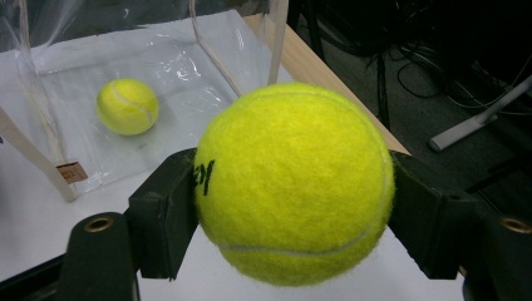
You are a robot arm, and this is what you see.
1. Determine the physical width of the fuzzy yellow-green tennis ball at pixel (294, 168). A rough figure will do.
It measures about 0.06 metres.
